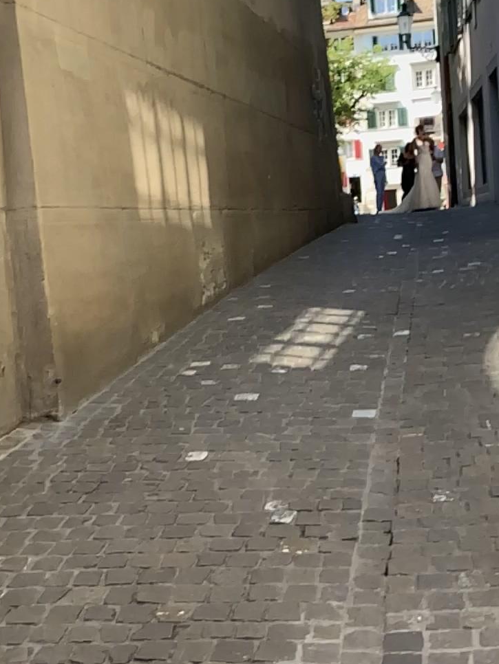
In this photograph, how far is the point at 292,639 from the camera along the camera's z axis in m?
2.87

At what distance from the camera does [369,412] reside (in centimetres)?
479

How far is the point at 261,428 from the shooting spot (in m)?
4.69

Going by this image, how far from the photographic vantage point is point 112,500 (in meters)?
3.96

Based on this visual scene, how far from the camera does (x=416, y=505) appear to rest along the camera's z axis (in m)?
3.69

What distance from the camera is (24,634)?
302cm

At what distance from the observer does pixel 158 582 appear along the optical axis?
10.7 feet
